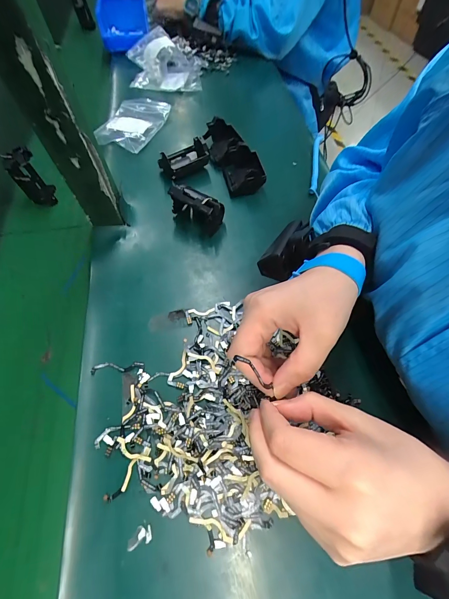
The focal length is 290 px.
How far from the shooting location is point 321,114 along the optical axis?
0.957m

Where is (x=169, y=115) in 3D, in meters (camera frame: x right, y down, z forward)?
(-0.103, -0.347, 0.549)

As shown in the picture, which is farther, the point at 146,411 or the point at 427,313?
the point at 146,411

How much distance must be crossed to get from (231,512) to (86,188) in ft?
1.178

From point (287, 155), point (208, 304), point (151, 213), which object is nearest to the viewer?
point (208, 304)

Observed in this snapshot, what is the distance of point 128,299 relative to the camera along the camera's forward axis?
344 millimetres

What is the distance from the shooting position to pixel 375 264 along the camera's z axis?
248mm

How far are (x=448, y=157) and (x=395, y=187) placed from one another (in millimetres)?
41

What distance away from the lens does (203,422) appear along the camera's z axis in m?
0.272

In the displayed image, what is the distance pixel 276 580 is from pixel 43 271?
1.366 ft

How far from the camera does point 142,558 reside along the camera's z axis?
0.230 m

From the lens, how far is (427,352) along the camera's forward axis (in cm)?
21.6

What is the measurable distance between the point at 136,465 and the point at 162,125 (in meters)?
0.538

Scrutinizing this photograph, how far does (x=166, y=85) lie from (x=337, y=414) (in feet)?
2.273

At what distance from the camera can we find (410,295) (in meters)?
0.212

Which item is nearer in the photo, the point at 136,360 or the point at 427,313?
the point at 427,313

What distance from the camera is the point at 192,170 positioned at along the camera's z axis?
0.442 m

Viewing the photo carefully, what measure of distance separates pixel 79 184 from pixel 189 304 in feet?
0.609

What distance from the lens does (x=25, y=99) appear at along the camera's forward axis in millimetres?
255

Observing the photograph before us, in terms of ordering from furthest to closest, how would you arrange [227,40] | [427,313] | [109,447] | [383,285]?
[227,40], [109,447], [383,285], [427,313]

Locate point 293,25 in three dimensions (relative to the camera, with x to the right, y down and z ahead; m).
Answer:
(0.152, -0.598, 0.636)

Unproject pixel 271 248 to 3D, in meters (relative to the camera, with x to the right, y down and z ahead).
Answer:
(0.050, -0.053, 0.305)

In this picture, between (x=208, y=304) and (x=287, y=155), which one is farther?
(x=287, y=155)
